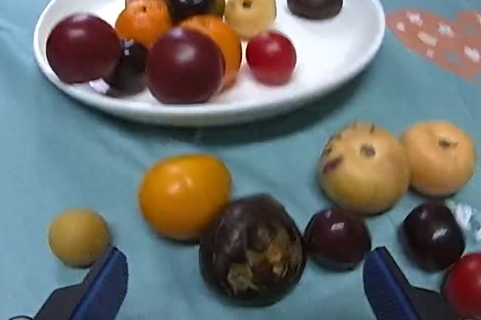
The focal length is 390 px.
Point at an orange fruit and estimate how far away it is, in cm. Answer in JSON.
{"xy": [186, 188], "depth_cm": 15.4}
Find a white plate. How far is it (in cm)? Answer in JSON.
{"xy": [336, 50], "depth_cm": 26.3}
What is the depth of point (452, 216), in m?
0.16
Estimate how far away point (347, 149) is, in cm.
17.7
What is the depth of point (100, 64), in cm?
18.7
